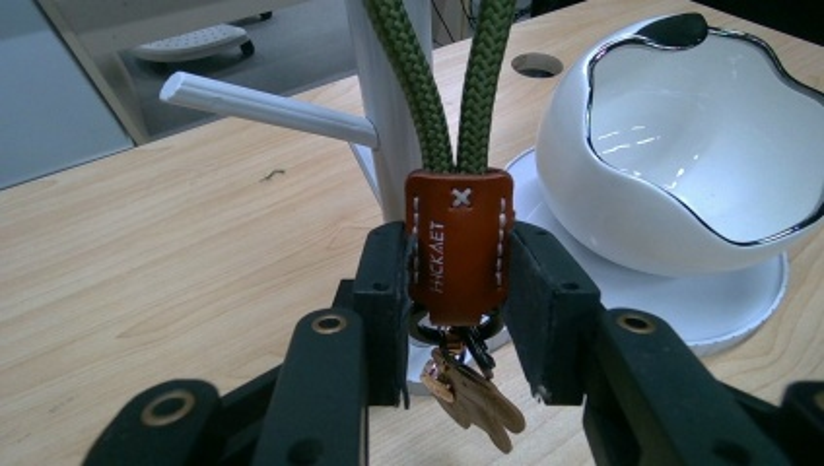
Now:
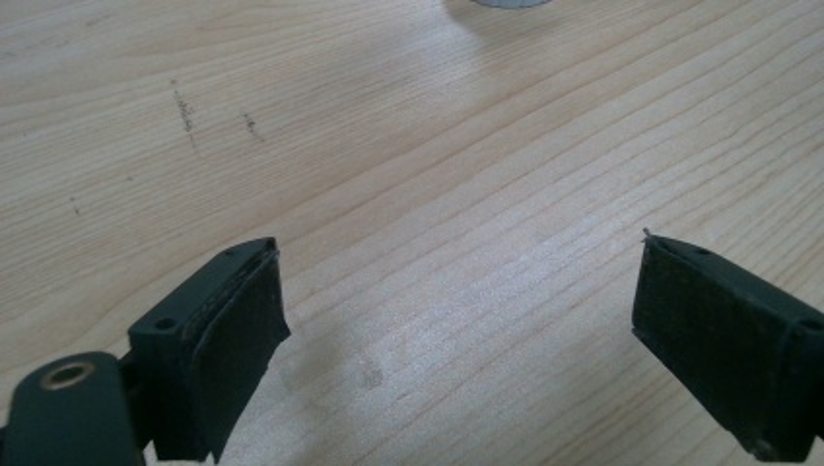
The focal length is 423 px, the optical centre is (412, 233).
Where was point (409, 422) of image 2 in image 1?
out of view
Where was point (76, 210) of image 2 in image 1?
out of view
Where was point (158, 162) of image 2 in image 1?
out of view
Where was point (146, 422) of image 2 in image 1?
on the gripper
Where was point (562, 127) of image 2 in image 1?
out of view
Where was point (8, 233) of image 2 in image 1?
out of view
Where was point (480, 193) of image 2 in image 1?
out of view
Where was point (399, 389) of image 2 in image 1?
out of view
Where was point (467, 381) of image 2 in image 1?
out of view
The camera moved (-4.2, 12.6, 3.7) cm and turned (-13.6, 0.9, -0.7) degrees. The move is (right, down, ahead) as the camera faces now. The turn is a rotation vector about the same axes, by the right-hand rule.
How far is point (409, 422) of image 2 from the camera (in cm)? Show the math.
In image 1: out of view, so can't triangulate
Estimated depth ≈ 10.9 cm
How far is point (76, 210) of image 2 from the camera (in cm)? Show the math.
In image 1: out of view, so can't triangulate
Estimated depth ≈ 14.0 cm
